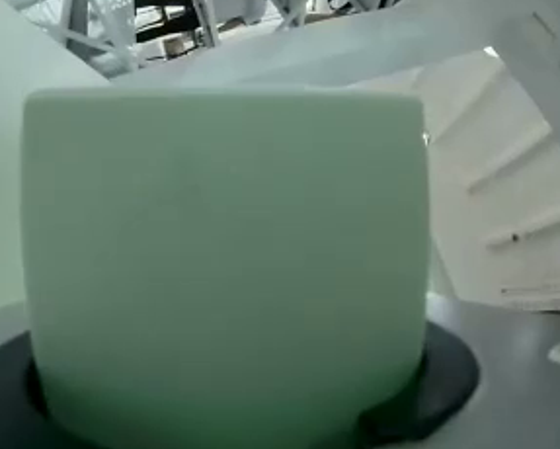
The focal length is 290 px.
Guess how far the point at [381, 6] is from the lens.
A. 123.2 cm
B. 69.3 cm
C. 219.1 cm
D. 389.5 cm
A.

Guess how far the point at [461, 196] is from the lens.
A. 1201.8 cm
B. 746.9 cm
B.

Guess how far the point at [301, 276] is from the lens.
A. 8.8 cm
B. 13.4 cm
A.

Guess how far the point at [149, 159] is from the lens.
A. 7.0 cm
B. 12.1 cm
A.

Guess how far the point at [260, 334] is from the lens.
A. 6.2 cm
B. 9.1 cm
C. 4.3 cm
B.

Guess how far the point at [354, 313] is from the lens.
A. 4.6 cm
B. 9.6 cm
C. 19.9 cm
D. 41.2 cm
B.

